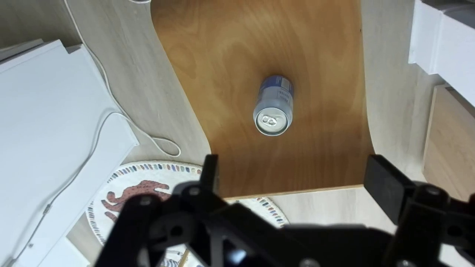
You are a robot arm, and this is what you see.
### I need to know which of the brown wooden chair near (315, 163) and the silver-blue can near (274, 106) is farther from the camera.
the brown wooden chair

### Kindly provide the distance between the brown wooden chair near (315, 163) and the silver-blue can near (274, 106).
20.8 cm

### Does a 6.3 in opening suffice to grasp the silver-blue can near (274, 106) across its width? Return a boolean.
true

